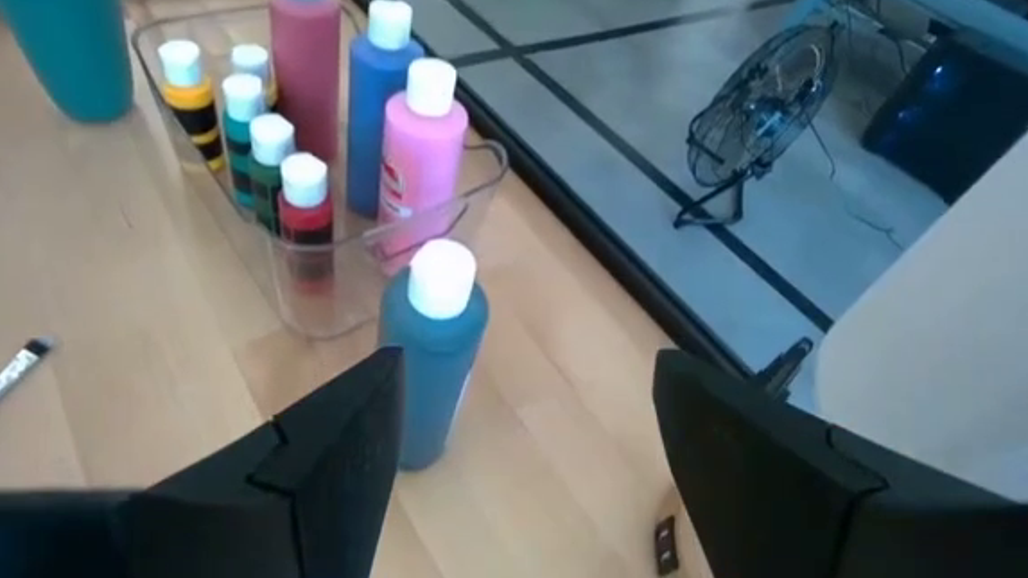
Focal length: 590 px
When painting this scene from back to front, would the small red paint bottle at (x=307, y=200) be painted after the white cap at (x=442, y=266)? no
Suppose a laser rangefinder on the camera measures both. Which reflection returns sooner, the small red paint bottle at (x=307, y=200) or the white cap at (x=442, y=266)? the white cap
